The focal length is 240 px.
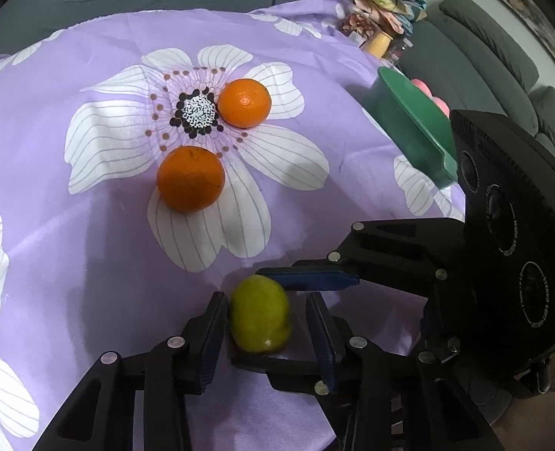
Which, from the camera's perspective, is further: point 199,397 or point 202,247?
point 202,247

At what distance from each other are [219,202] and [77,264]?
100 mm

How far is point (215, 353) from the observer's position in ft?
0.27

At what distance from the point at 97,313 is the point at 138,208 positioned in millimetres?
62

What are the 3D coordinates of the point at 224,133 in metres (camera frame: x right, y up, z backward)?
(-0.045, 0.078, -0.186)

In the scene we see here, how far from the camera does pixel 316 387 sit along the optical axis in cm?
8.0

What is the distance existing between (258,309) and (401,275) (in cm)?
7.5

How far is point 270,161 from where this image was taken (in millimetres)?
192

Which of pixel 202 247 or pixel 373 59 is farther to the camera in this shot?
pixel 373 59

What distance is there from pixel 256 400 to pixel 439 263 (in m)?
0.12

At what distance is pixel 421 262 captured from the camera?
10.5 cm

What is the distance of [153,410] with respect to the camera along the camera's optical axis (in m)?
0.04

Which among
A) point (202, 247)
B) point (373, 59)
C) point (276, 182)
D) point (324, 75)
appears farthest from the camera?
point (373, 59)

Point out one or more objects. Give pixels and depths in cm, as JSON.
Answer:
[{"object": "yellow-green fruit", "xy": [261, 316], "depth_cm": 10.3}, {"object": "green container", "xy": [404, 121], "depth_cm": 21.7}, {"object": "purple flowered cloth", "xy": [80, 251], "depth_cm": 9.0}]

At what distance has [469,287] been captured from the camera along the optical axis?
8.2cm

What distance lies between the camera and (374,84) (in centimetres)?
25.3

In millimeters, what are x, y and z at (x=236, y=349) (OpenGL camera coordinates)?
(-21, -63, -107)

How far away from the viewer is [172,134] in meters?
0.16
